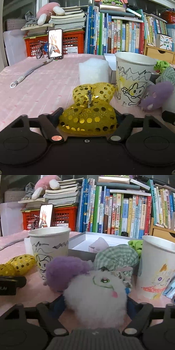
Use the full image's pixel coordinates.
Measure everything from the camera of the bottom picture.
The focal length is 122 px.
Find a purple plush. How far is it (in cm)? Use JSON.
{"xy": [64, 269], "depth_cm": 15.1}
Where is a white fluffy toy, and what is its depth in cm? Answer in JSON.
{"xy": [97, 294], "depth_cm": 11.6}
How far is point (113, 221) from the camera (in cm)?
56.7
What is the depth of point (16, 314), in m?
0.070
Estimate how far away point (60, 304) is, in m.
0.108
